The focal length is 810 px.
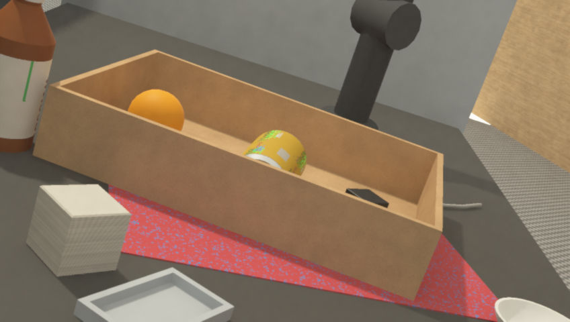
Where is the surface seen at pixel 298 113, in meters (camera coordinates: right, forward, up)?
(0.018, 1.045, 0.061)

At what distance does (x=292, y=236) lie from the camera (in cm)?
77.3

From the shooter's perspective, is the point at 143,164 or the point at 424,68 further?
the point at 424,68

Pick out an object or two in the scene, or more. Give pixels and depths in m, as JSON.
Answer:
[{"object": "tray", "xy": [154, 302], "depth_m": 0.611}, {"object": "block", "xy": [77, 229], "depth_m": 0.598}]

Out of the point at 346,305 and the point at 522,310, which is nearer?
the point at 346,305

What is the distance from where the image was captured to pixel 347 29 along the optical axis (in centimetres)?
155.8

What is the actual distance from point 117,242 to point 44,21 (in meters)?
0.266

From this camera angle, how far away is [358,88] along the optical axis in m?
1.211

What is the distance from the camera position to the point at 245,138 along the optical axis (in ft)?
3.500

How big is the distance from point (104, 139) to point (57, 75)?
34.3cm

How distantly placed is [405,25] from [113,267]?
0.685 m

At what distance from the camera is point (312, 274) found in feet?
2.465

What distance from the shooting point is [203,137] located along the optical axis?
102.3 cm

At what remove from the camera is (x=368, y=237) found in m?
0.759

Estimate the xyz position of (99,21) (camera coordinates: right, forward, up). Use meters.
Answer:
(-0.341, 1.484, 0.256)

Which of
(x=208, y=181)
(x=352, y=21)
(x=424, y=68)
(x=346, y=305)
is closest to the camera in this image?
(x=346, y=305)

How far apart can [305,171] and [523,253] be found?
0.951 ft

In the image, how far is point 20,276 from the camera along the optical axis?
1.939 feet
